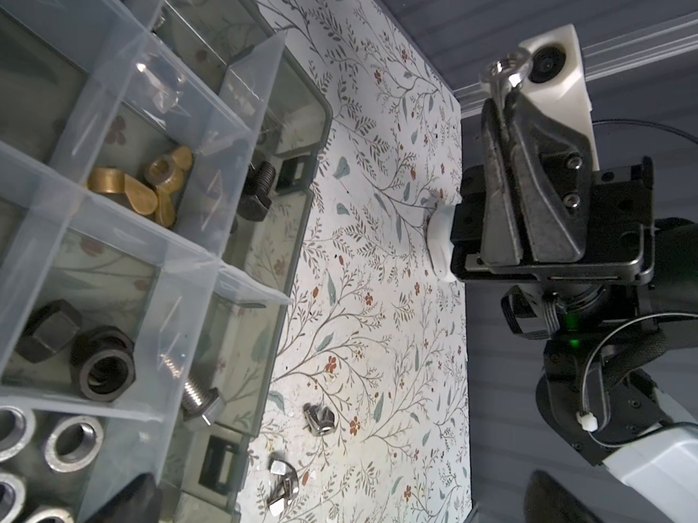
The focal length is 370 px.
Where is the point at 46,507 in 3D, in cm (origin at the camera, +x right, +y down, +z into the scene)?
(-13.3, 10.2, 15.4)

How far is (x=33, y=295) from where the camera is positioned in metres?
0.123

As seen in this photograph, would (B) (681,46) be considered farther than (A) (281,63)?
Yes

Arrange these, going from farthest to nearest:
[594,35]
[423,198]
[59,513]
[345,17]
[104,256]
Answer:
[594,35]
[423,198]
[345,17]
[104,256]
[59,513]

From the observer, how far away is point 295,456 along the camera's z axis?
302mm

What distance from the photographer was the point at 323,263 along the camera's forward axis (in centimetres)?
34.7

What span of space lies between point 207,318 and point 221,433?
68 millimetres

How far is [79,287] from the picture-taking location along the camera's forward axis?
183mm

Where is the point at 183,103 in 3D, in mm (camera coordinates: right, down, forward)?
(-88, -78, 198)

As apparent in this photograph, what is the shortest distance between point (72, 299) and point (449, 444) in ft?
1.871

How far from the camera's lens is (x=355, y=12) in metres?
0.419

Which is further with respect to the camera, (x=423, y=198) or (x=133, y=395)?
(x=423, y=198)

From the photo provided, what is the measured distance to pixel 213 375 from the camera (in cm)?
24.1

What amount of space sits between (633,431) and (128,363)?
32.1 centimetres

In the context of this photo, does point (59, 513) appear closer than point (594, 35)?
Yes

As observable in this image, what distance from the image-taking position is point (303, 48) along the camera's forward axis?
0.342 m

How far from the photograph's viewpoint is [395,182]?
0.476 meters

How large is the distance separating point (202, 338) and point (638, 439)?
0.996 ft

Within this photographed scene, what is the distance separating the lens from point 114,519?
7.3cm

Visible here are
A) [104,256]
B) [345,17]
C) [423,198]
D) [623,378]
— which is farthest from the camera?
[423,198]

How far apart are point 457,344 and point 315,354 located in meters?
0.376

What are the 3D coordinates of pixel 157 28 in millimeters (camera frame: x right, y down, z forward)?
(-115, -130, 226)

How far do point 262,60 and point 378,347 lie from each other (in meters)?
0.293
